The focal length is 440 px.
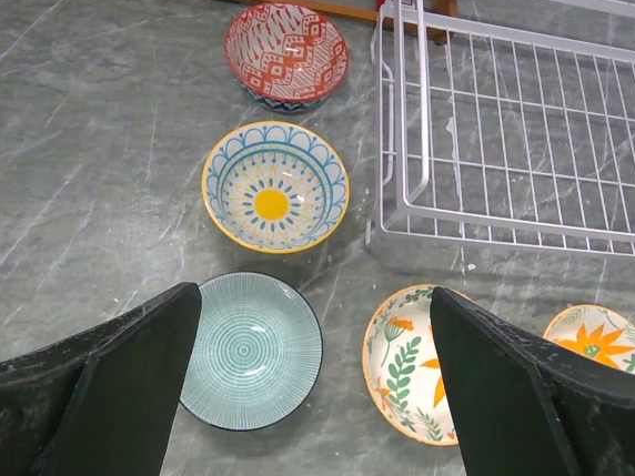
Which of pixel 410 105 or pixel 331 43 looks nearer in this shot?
pixel 331 43

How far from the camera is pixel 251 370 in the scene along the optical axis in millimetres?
349

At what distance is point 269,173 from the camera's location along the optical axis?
0.411 m

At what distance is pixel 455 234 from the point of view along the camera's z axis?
445 millimetres

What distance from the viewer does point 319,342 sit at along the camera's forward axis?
32.4cm

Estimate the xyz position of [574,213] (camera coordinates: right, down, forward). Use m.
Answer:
(0.287, -0.027, 0.481)

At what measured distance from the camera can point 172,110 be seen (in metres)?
0.430

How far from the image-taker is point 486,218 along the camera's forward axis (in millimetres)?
327

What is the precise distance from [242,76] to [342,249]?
0.199m

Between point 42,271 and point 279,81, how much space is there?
0.285 m

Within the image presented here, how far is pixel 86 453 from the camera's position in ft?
0.257

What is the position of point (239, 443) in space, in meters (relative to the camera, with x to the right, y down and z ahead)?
(-0.062, 0.163, 0.344)

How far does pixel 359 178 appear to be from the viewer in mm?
445

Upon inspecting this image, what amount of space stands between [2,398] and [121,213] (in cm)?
35.7

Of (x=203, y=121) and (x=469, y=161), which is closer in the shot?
(x=203, y=121)

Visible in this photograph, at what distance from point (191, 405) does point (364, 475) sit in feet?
0.520

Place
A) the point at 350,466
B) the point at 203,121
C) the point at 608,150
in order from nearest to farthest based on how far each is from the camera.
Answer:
the point at 350,466, the point at 203,121, the point at 608,150

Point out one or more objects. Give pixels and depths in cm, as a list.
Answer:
- red patterned bowl [286, 53]: 45.6 cm
- teal bowl [250, 350]: 35.4 cm
- yellow-blue bowl [275, 186]: 41.1 cm
